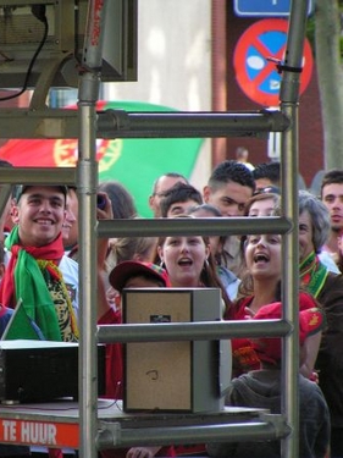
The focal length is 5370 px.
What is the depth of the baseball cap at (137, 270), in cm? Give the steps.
Endpoints: (108, 278), (165, 271)
Physical span ≈ 17.0 cm
Apparent span = √((165 - 108)² + (278 - 271)²) = 57 px
Distance = focal length × physical span / apparent span = 5370 × 17.0 / 57 = 1601.6 cm
